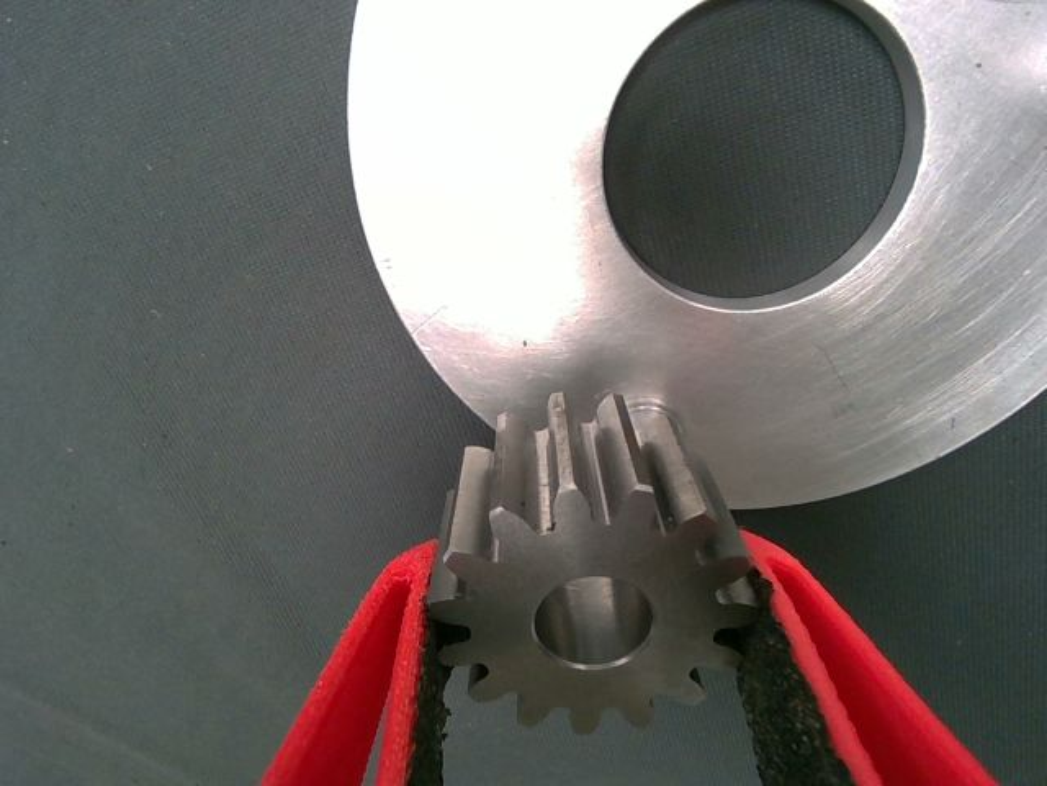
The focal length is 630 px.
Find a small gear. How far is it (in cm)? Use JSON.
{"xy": [591, 569], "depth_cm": 7.5}
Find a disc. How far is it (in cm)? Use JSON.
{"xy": [826, 385], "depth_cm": 11.6}
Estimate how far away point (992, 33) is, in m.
0.091
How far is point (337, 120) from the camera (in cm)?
11.1
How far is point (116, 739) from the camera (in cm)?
19.3
